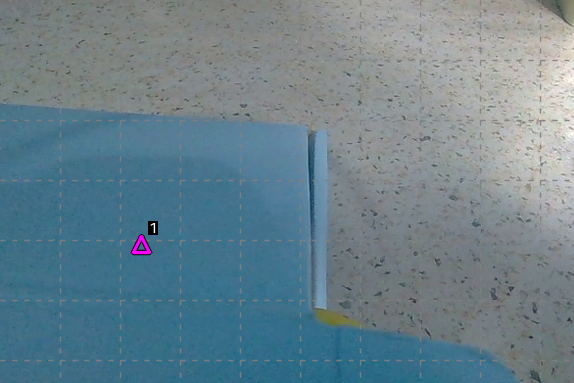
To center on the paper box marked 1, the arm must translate left.
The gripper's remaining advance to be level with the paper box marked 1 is 6 cm.
